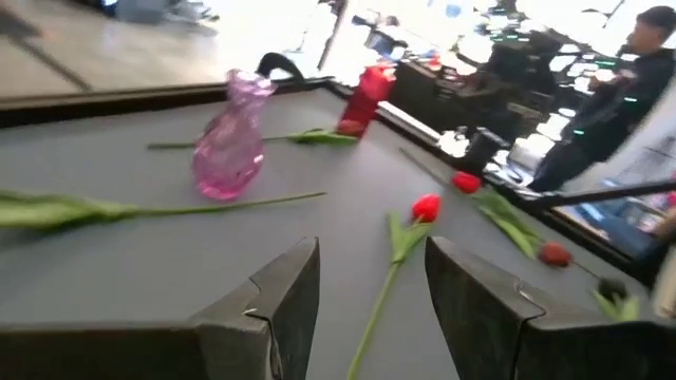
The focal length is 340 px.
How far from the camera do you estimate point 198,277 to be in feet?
0.780

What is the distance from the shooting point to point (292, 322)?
72 millimetres

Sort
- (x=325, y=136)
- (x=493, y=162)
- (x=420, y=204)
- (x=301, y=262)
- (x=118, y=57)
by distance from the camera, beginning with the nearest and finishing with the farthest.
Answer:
(x=301, y=262) < (x=420, y=204) < (x=325, y=136) < (x=493, y=162) < (x=118, y=57)

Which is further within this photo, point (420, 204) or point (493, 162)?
point (493, 162)

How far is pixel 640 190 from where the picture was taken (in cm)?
60.7

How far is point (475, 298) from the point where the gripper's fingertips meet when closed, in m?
0.042

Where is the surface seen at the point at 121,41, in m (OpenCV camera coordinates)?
(-1.692, -1.169, 2.606)

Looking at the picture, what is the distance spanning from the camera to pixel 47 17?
2.394m

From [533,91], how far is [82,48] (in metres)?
2.798

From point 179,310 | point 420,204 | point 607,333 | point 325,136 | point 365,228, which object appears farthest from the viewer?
point 325,136

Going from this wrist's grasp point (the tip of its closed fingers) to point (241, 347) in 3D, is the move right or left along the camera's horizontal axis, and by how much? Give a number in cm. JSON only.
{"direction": "left", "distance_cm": 2.4}

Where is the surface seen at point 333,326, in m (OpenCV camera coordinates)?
(-0.006, 0.099, 0.254)

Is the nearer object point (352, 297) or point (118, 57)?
point (352, 297)

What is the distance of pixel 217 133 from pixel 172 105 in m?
0.169

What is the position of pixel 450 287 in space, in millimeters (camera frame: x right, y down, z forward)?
(27, 24, 85)

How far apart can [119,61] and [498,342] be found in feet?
9.541

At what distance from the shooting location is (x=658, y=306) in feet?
1.853

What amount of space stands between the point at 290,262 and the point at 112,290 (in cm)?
17.7

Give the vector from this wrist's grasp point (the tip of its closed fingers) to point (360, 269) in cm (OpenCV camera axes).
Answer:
(0.8, 5.3, 21.2)

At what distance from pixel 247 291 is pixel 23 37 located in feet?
9.574

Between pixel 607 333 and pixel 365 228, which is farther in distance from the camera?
pixel 365 228

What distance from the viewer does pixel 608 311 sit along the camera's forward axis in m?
0.473

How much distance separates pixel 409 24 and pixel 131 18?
8.804 ft

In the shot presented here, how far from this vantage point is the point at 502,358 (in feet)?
0.205

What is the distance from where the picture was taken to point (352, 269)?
1.037 ft

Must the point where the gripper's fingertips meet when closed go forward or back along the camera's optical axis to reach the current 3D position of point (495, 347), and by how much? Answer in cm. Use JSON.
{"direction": "back", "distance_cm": 4.5}

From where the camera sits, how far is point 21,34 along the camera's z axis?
207.4cm
